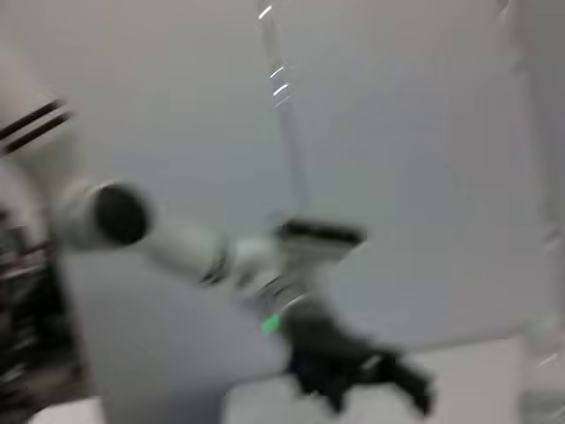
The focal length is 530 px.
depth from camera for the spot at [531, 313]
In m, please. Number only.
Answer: 0.925
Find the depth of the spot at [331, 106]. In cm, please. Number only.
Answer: 86.9
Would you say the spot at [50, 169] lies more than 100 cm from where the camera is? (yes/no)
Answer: No
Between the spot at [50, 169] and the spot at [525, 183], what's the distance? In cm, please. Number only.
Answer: 73.7
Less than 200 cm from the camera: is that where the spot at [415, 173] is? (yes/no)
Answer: Yes
